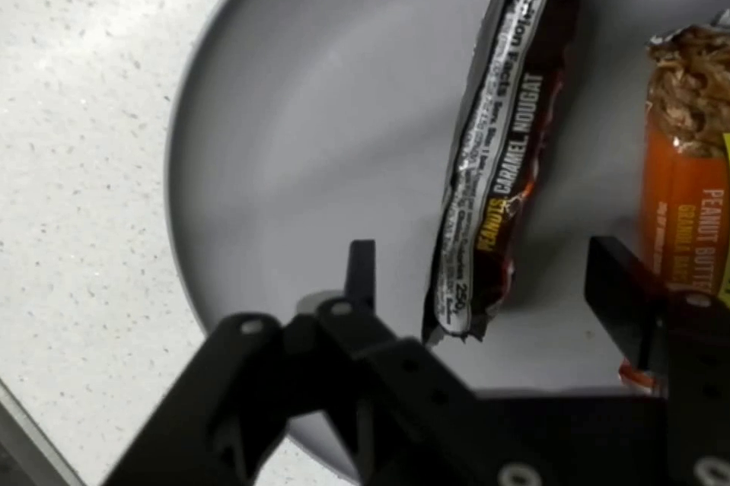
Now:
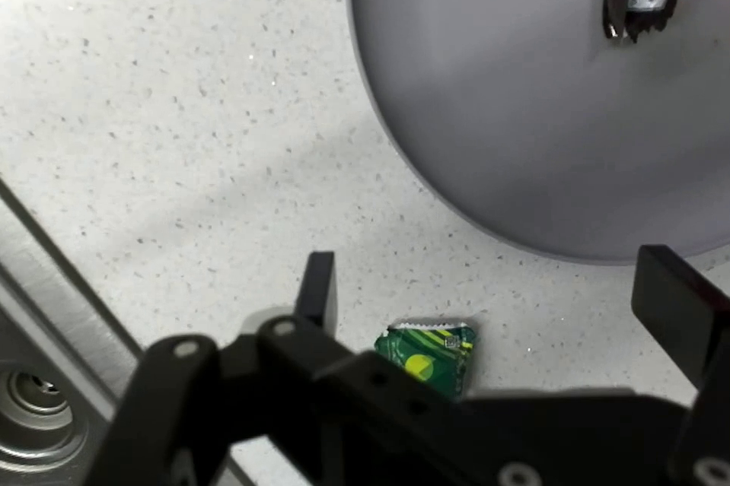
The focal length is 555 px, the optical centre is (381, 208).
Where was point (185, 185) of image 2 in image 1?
[88, 361]
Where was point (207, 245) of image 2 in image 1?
[112, 408]
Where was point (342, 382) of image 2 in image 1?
on the gripper
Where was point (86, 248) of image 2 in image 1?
[25, 390]
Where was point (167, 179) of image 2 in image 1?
[75, 354]
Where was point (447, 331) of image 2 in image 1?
out of view
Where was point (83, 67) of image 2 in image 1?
[2, 261]
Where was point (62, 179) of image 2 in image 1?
[0, 338]
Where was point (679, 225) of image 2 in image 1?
out of view
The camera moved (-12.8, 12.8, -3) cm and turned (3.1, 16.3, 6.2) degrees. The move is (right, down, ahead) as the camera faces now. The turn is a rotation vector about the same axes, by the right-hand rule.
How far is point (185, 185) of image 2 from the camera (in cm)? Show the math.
Match in image 1: (88, 361)
Lens distortion: small
Corrected for the turn = (88, 361) rotated by (-3.1, -16.3, -6.2) degrees = (-140, 482)
Shift in x = -140 - 185 = -325 px
Pixels from centre = -140 - 381 = -521 px
Depth = (focal length × move right - pixels from centre × move ahead) / shift = (555 × (-12.8) - (-521) × (-3)) / (-325) = (-7104 - 1563) / (-325) = -8667 / (-325) = 26.7 cm
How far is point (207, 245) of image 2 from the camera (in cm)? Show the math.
Match in image 1: (112, 408)
Lens distortion: small
Corrected for the turn = (112, 408) rotated by (-3.1, -16.3, -6.2) degrees = (-99, 534)
Shift in x = -99 - 207 = -306 px
Pixels from centre = -99 - 381 = -480 px
Depth = (focal length × move right - pixels from centre × move ahead) / shift = (555 × (-12.8) - (-480) × (-3)) / (-306) = (-7104 - 1440) / (-306) = -8544 / (-306) = 27.9 cm
